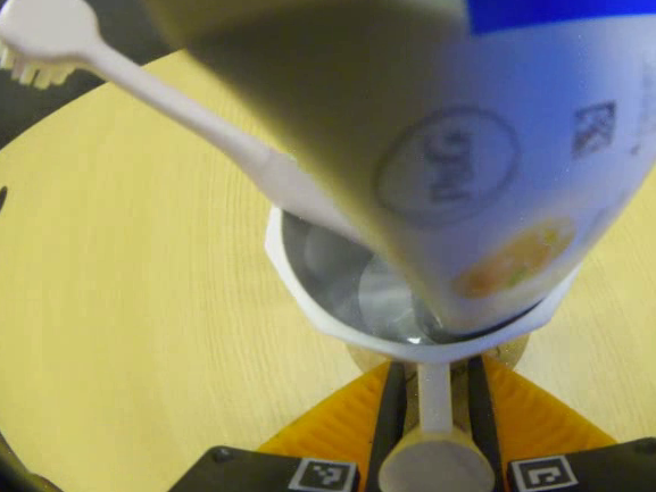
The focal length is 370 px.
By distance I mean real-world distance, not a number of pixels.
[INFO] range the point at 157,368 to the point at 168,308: 4.6 centimetres
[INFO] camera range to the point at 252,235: 22.2 centimetres
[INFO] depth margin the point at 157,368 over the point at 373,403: 10.0 centimetres
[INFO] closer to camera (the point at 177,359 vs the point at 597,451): The point at 597,451
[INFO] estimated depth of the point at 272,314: 19.9 centimetres
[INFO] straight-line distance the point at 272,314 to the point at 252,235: 5.6 centimetres
